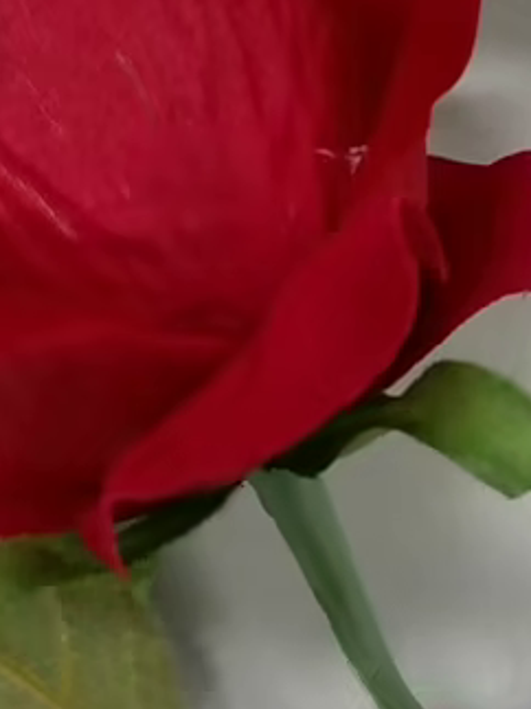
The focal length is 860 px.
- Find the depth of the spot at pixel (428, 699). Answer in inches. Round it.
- Maybe 5 in.
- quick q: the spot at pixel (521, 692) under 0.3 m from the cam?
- yes
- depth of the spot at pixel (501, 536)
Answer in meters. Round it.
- The depth is 0.13 m.
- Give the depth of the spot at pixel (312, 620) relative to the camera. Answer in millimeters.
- Its depth is about 126 mm.
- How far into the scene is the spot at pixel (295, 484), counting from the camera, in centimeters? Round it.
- Roughly 13 cm from the viewpoint.
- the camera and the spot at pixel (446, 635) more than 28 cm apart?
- no
